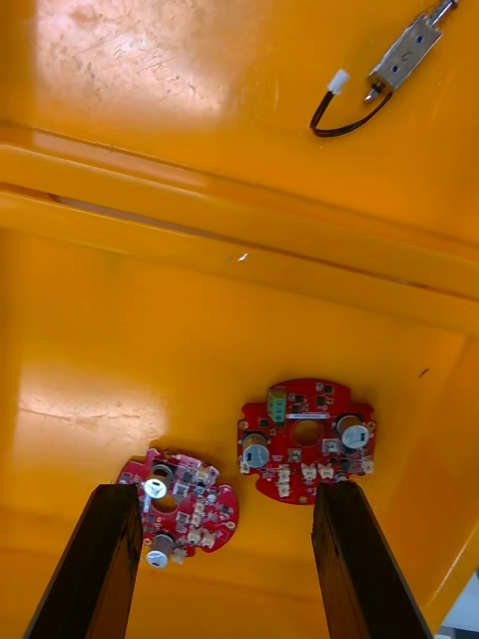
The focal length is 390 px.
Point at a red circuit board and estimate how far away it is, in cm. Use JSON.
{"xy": [299, 431], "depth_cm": 26.0}
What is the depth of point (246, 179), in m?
0.210
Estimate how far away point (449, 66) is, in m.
0.191
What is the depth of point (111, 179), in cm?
14.8
